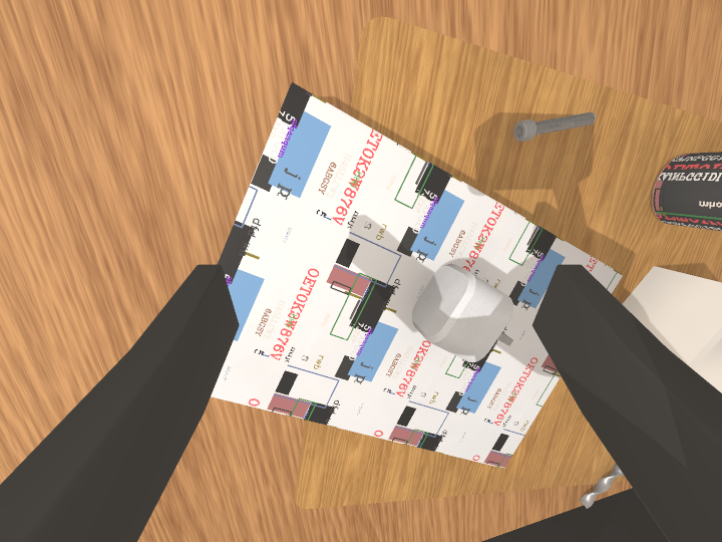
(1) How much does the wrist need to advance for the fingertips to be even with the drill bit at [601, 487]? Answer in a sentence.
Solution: Measured along the approach axis, the fingertips are short of the drill bit at [601, 487] by 7 cm.
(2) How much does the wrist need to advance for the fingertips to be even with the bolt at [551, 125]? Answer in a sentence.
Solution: Measured along the approach axis, the fingertips are short of the bolt at [551, 125] by 16 cm.
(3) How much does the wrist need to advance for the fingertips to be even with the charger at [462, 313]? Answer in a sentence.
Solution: Measured along the approach axis, the fingertips are short of the charger at [462, 313] by 5 cm.
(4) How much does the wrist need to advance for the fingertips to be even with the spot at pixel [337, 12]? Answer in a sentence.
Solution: Measured along the approach axis, the fingertips are short of the spot at pixel [337, 12] by 16 cm.
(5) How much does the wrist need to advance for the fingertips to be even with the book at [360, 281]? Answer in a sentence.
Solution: Measured along the approach axis, the fingertips are short of the book at [360, 281] by 8 cm.
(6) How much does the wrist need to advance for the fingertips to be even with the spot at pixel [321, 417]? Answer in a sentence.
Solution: Measured along the approach axis, the fingertips are short of the spot at pixel [321, 417] by 4 cm.
